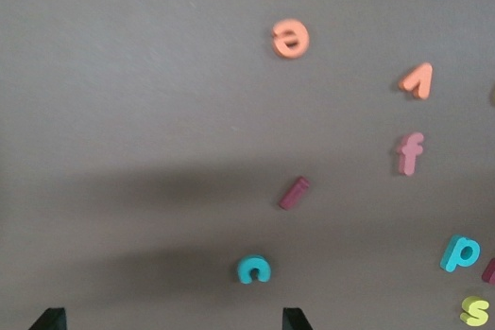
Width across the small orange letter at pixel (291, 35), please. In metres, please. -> 0.026
